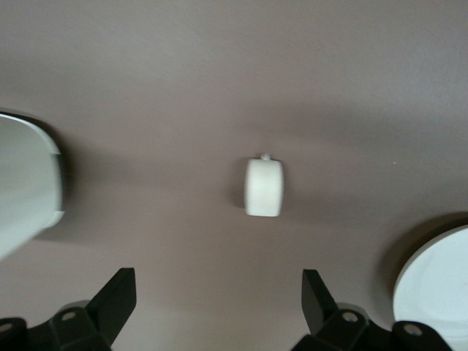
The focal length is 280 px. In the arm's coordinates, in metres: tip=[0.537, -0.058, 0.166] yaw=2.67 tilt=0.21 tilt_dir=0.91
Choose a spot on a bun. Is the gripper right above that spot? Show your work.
Bun: pixel (263, 187)
Going straight down, the gripper lands at: (233, 188)
Gap right in the picture ~ 0.033 m
Gap up in the picture ~ 0.012 m
Picture right, in the arm's axes = (cos(yaw), sin(yaw)) = (cos(2.67), sin(2.67)) = (-0.891, 0.454)
Picture up, in the arm's axes = (-sin(yaw), cos(yaw)) = (-0.454, -0.891)
Move = gap right * picture right + gap up * picture up = 0.033 * (-0.891, 0.454) + 0.012 * (-0.454, -0.891) = (-0.035, 0.004) m
Target = tip + move = (0.537, -0.058) + (-0.035, 0.004) = (0.502, -0.054) m
Distance to move = sqrt((-0.035)**2 + 0.004**2) = 0.035 m
Lined up (within 0.02 m)? 0.035 >= 0.02, so no
